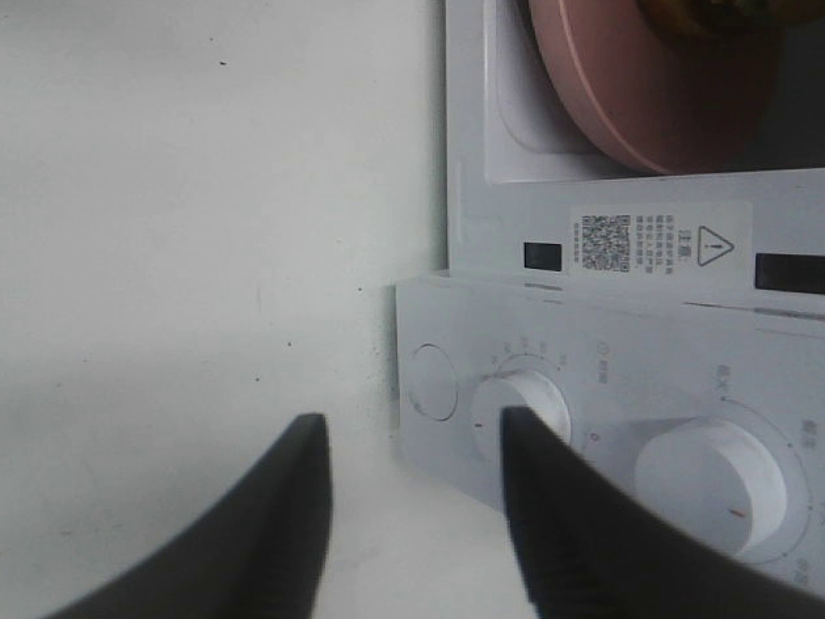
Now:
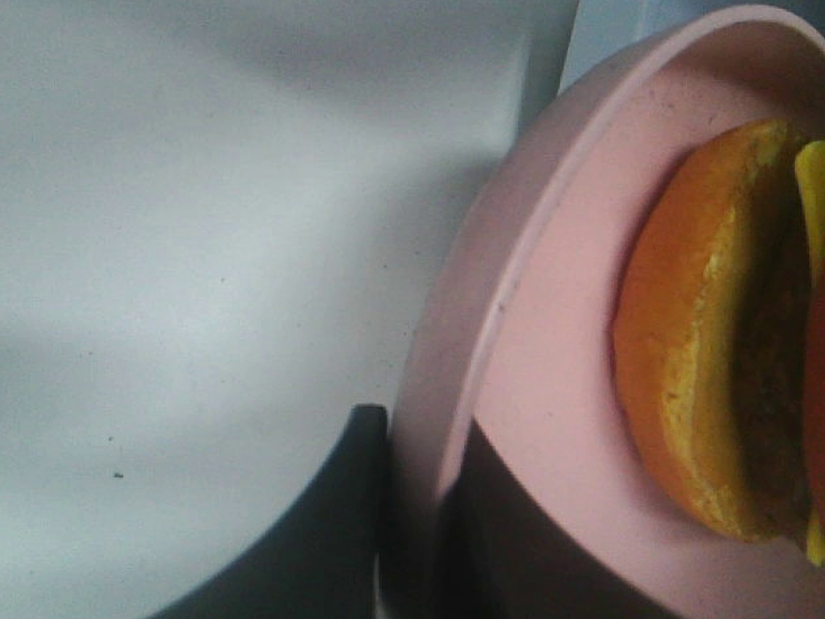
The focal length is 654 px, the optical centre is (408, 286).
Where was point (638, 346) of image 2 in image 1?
out of view
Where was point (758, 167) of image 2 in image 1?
out of view
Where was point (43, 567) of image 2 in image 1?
[190, 80]
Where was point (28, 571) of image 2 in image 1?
[182, 80]
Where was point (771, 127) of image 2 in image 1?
out of view
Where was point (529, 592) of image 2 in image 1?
on the gripper
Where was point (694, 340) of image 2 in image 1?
out of view
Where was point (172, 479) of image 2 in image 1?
[252, 36]
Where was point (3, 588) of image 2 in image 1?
[170, 89]
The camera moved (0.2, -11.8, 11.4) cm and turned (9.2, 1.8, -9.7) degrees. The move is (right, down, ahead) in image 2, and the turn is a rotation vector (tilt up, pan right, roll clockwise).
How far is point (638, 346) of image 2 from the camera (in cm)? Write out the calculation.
Match in image 1: out of view, so can't triangulate
Depth by eye ≈ 14.9 cm
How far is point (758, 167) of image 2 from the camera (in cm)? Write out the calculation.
Match in image 1: out of view, so can't triangulate
Depth by eye ≈ 14.5 cm
